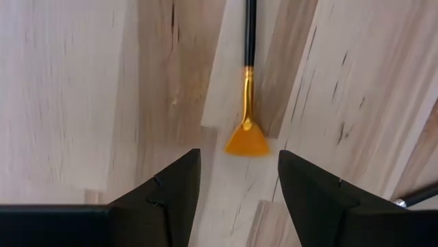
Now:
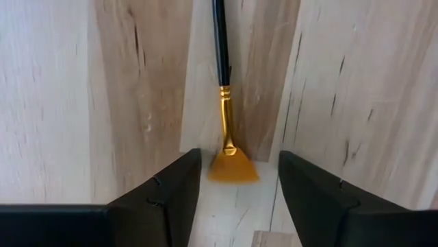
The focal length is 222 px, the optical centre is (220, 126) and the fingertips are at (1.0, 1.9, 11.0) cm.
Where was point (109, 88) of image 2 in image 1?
[141, 61]
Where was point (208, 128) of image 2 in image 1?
[229, 105]
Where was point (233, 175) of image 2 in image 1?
[246, 148]
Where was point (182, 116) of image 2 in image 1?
[207, 93]
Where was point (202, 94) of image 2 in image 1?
[227, 73]
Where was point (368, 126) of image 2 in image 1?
[360, 112]
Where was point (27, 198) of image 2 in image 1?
[42, 166]
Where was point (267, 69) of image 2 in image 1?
[285, 56]
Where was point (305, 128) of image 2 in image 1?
[310, 111]
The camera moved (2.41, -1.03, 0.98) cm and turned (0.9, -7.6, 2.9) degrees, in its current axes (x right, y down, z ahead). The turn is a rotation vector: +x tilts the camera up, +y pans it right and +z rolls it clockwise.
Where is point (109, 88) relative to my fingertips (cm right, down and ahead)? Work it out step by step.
In image 1: (141, 61)
Lens distortion: small
With the camera's turn undone = (141, 61) rotated by (-0.9, 7.6, -2.9) degrees = (170, 70)
Shift in x = 170 - 109 = 61 px
Pixels from centre = 170 - 220 = -50 px
Depth = (focal length × move right - pixels from centre × move ahead) / shift = (222 × 2.41 - (-50) × 0.98) / 61 = (535.02 - (-49)) / 61 = 584.02 / 61 = 9.6 cm
Right of the camera = (x - centre x) × depth / focal length = (109 - 220) × 9.6 / 222 = -4.8 cm
Down from the camera = (y - centre y) × depth / focal length = (88 - 126) × 9.6 / 222 = -1.6 cm
From the fingertips = (right, down, depth) - fingertips = (-4.8, -1.6, 9.6) - (1.0, 1.9, 11.0) = (-5.8, -3.5, -1.4) cm
Between the fingers? no
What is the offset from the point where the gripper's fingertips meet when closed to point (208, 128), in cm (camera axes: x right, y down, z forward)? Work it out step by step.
In image 1: (229, 105)
Lens distortion: small
With the camera's turn undone = (229, 105) rotated by (-0.9, 7.6, -2.9) degrees = (258, 107)
Shift in x = 258 - 208 = 50 px
Pixels from centre = 258 - 220 = 38 px
Depth = (focal length × move right - pixels from centre × move ahead) / shift = (222 × 2.41 - 38 × 0.98) / 50 = (535.02 - 37.24) / 50 = 497.78 / 50 = 10.0 cm
Right of the camera = (x - centre x) × depth / focal length = (208 - 220) × 10.0 / 222 = -0.5 cm
Down from the camera = (y - centre y) × depth / focal length = (128 - 126) × 10.0 / 222 = 0.1 cm
From the fingertips = (right, down, depth) - fingertips = (-0.5, 0.1, 10.0) - (1.0, 1.9, 11.0) = (-1.5, -1.8, -1.0) cm
Between the fingers? no
